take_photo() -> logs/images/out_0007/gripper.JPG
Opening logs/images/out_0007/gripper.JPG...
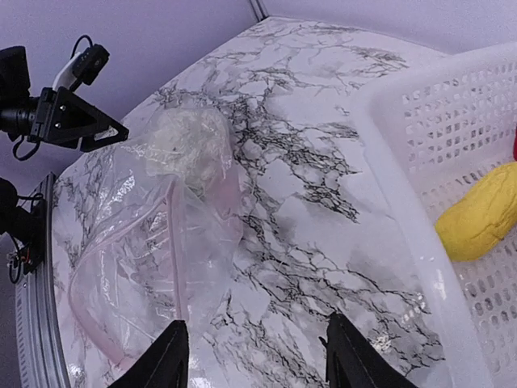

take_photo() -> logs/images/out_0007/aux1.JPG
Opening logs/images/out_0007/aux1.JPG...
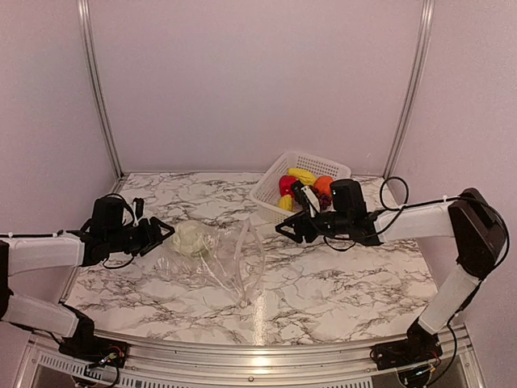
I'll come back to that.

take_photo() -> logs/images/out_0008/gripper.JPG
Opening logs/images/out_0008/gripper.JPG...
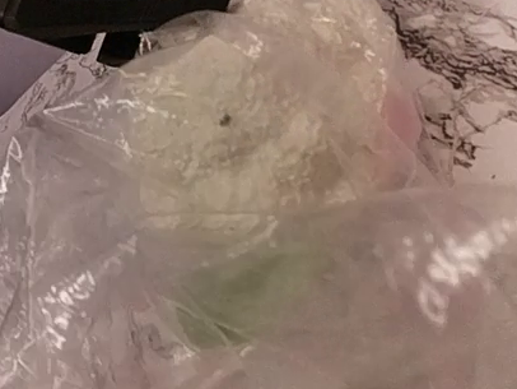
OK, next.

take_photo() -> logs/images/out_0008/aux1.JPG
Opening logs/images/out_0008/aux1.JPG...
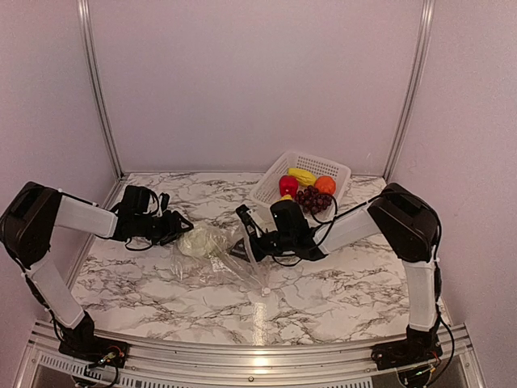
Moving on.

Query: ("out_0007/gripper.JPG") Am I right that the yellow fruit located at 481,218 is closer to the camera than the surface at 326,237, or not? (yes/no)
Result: Yes
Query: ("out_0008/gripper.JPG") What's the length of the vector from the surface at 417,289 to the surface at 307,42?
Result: As the crow flies, the surface at 417,289 to the surface at 307,42 is 9.7 cm.
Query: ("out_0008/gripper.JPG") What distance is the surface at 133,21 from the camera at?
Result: The distance from the camera to the surface at 133,21 comes out to 15.0 cm.
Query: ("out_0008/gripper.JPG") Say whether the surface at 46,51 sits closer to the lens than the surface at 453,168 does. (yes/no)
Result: No
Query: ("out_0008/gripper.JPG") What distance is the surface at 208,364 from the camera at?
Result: The distance from the camera to the surface at 208,364 is 15.2 cm.
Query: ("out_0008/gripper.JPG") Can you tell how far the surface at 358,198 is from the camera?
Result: The surface at 358,198 has a depth from the camera of 15.4 cm.
